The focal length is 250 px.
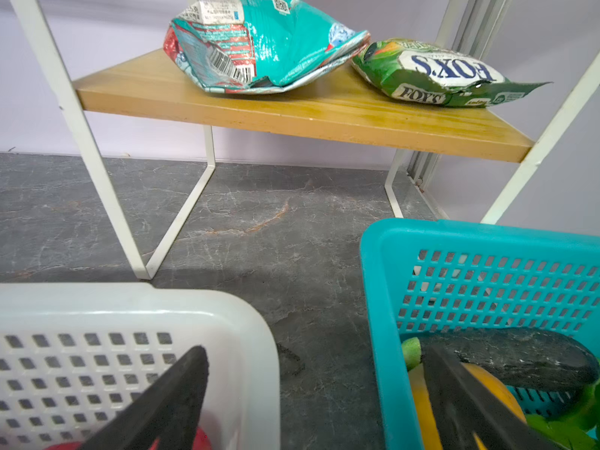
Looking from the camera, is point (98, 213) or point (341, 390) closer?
point (341, 390)

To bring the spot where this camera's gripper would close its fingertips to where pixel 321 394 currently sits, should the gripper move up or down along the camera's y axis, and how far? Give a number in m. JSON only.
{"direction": "down", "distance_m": 0.071}

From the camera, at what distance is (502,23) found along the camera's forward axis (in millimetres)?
309

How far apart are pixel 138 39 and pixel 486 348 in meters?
0.510

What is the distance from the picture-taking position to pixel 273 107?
15.4cm

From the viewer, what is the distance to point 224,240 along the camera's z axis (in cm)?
29.8

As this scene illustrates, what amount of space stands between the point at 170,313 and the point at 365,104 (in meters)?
0.168

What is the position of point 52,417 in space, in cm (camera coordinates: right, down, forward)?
(-12.0, 8.8, 13.5)

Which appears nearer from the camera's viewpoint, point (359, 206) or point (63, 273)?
point (63, 273)

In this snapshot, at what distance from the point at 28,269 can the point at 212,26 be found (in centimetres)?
27.3

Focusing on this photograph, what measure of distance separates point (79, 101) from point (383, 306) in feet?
0.652

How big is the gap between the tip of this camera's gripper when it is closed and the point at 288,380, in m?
0.121

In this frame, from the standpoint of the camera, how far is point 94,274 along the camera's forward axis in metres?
0.257

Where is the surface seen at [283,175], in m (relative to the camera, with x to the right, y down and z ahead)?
(-0.024, -0.075, 0.402)

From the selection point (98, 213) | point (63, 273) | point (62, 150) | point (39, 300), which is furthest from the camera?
point (62, 150)

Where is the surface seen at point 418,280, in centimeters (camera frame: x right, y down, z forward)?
(9.1, 4.0, 18.9)

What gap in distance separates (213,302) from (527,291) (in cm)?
23.3

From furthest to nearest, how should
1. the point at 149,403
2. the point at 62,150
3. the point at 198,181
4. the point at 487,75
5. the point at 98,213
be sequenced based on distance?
the point at 62,150
the point at 198,181
the point at 98,213
the point at 487,75
the point at 149,403

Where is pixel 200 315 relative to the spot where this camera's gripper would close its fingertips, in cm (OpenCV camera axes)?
(-5.1, -0.8, 2.6)

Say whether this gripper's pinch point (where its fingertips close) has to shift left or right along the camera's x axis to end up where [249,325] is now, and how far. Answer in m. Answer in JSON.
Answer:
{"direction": "left", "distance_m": 0.028}

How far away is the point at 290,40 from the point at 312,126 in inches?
2.45

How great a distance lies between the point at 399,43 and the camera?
0.187 metres

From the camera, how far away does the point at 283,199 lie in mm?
358

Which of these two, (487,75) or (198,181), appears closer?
(487,75)

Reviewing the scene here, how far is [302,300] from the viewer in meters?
0.248

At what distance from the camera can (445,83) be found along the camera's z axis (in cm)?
17.1

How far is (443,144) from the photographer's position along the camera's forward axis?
151 mm
